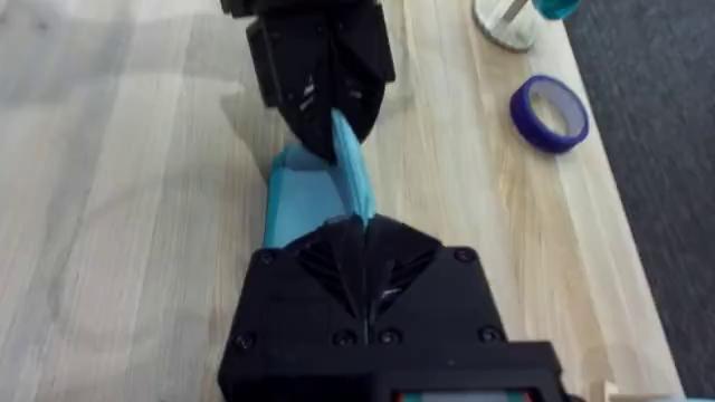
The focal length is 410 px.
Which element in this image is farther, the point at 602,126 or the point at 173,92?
the point at 602,126

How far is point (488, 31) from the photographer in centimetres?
52.6

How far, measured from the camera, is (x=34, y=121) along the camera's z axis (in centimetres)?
30.2

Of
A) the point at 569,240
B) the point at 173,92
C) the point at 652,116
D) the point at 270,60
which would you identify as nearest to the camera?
the point at 270,60

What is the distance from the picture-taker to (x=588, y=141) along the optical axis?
20.38 inches

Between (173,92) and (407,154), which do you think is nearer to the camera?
(173,92)

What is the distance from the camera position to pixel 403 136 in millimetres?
416

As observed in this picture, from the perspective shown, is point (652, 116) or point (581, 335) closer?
point (581, 335)

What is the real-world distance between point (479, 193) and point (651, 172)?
2025mm

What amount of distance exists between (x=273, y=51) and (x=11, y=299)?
0.22 meters

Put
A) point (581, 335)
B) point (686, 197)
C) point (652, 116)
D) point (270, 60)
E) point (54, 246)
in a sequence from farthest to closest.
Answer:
point (652, 116)
point (686, 197)
point (581, 335)
point (54, 246)
point (270, 60)

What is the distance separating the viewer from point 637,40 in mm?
2476

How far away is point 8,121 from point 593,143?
1.949 ft

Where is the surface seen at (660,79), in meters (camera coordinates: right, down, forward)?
(1.741, -0.677, 2.379)

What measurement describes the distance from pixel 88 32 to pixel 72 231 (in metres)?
0.18

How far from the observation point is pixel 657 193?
75.95 inches

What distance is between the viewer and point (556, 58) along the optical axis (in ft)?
1.86

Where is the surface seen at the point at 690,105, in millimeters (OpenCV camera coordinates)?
(1913, -525, 2374)

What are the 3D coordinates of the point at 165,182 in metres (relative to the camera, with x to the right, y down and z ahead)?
(-0.152, -0.010, 0.317)

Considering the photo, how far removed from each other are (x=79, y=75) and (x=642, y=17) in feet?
10.69

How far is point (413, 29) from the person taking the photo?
490 millimetres

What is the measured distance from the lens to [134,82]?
341 millimetres

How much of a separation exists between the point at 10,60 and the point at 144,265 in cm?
19.5
